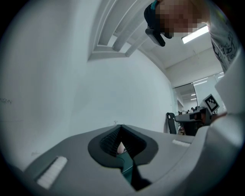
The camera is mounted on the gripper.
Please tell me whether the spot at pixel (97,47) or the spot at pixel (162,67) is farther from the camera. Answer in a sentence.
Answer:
Depth comparison of the spot at pixel (97,47) and the spot at pixel (162,67): the farther is the spot at pixel (162,67).
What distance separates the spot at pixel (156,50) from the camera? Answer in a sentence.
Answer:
Seen from the camera, the spot at pixel (156,50) lies at a depth of 1.74 meters.
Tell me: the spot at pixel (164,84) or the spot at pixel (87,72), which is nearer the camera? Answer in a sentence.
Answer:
Of the spot at pixel (164,84) and the spot at pixel (87,72), the lower depth value goes to the spot at pixel (87,72).
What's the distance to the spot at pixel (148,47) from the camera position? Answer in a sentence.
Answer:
From where the picture was taken, the spot at pixel (148,47) is about 1.58 meters away.
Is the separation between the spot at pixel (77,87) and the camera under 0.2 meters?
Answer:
no
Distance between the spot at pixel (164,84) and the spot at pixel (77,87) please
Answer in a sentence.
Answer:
The direct distance between the spot at pixel (164,84) and the spot at pixel (77,87) works out to 1.98 meters.
